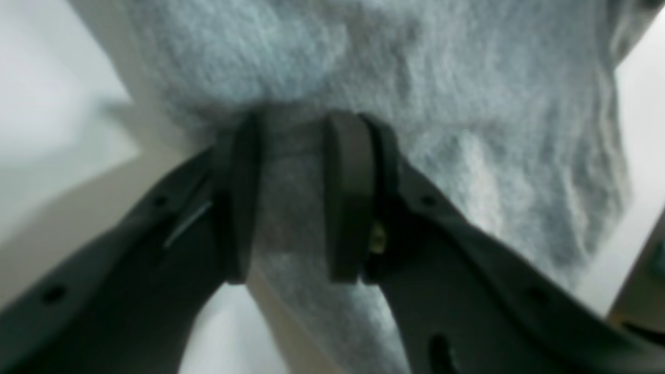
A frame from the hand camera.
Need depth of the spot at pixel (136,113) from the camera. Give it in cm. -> The camera is 10.2 cm from the spot at pixel (136,113).
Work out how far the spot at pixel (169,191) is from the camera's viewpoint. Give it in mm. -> It's about 81 mm away.
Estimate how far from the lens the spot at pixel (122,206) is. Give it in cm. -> 10.4 cm, roughly.
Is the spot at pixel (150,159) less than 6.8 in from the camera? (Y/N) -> Y.
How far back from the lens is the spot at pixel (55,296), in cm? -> Estimated at 5.7 cm.
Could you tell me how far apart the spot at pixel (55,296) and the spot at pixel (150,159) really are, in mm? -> Around 55 mm, point to point.
